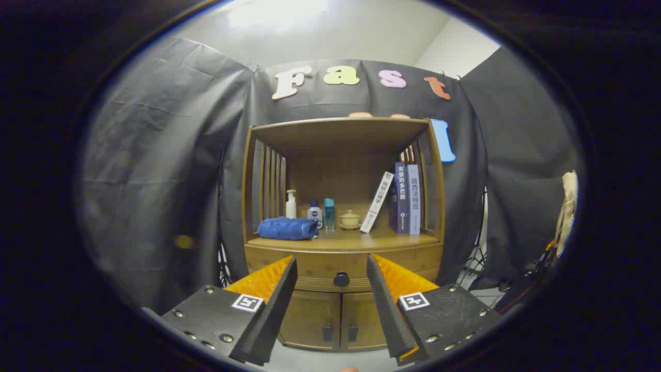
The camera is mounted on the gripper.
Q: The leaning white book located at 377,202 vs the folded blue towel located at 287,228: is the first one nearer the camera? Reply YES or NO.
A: NO
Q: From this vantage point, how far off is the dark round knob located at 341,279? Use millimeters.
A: roughly 341 mm
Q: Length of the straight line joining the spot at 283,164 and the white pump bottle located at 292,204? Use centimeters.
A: roughly 24.3 cm
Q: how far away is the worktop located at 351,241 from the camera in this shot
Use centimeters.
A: roughly 46.6 cm
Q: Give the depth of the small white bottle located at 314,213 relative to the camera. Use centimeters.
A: roughly 69.4 cm
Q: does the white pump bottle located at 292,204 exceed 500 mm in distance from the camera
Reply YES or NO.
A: YES
